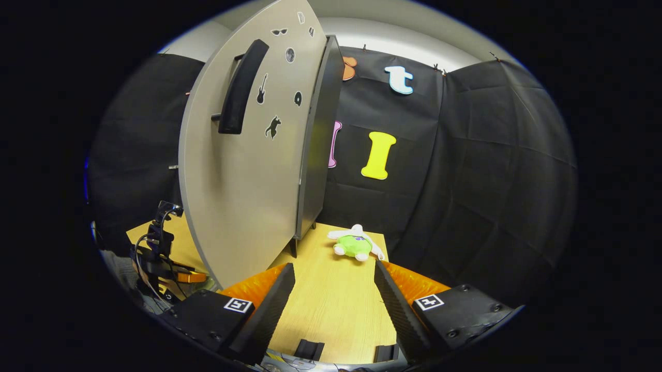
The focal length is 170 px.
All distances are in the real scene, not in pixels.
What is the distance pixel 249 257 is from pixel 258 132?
0.778 ft

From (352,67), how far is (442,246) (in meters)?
1.244

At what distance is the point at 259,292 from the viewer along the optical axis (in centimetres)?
8.5

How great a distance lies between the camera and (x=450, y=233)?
0.658 metres

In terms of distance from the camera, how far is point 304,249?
581 millimetres

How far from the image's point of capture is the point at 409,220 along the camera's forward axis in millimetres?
990

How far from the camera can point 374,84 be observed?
2.463 feet

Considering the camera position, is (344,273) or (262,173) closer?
(262,173)

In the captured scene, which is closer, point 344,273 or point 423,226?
point 344,273

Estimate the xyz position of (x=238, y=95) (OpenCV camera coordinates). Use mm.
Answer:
(-86, -99, 110)

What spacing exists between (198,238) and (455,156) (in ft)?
3.312

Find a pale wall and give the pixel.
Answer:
[403,39]

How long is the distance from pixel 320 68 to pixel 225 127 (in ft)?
1.406

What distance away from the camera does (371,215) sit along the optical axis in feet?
3.205

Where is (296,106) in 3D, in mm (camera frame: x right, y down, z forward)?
(-77, -204, 304)

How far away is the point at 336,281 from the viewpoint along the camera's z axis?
43.5cm

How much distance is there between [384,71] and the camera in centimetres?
72.4

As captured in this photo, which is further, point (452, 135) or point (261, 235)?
point (452, 135)
